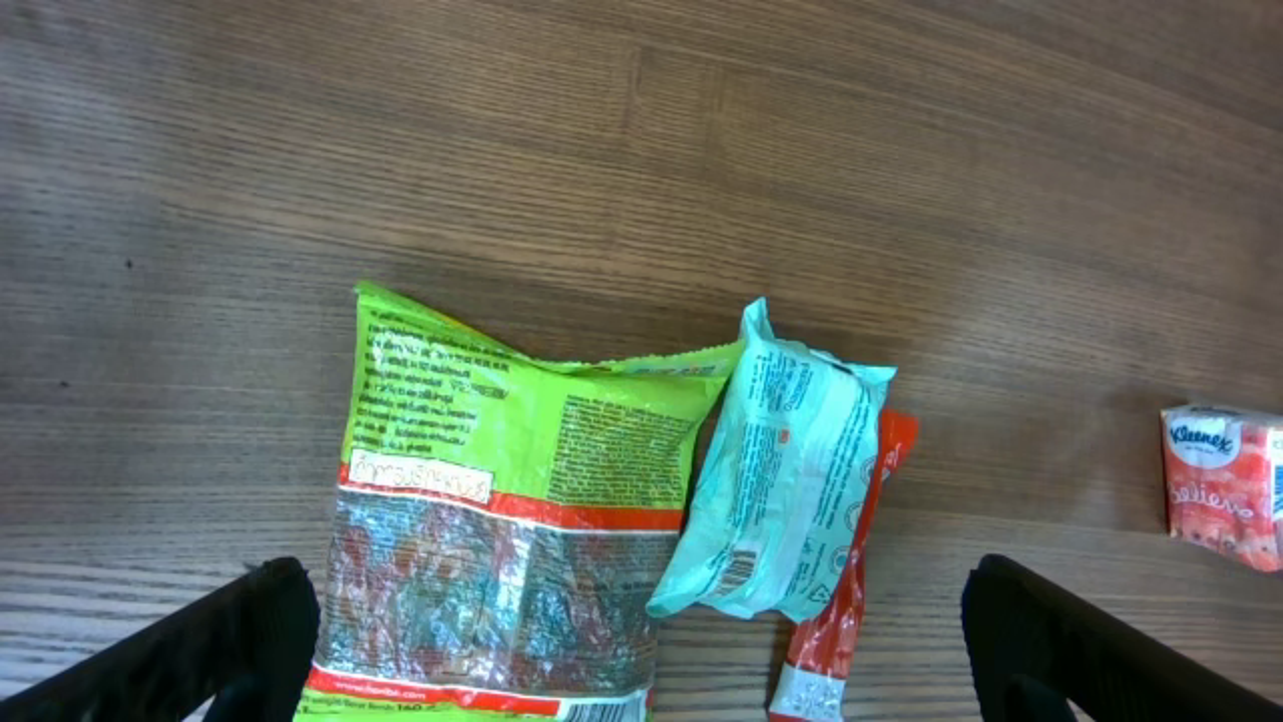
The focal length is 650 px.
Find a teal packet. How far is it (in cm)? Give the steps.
Position in the image: (758, 560)
Opposite edges: (735, 615), (822, 352)
Span in pixels = sqrt((822 - 735)^2 + (615 - 352)^2) = 277 px
Real span: about 11.0 cm
Depth = focal length * real span / span in pixels = 650 * 11.0 / 277 = 25.8 cm
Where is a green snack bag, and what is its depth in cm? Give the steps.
Position in the image: (514, 468)
Opposite edges: (337, 502), (672, 550)
Span in pixels = sqrt((672 - 337)^2 + (550 - 502)^2) = 338 px
Real span: about 12.3 cm
Depth = focal length * real span / span in pixels = 650 * 12.3 / 338 = 23.7 cm
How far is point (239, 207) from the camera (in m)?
0.229
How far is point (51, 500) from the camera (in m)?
0.218
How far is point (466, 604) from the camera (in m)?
0.233
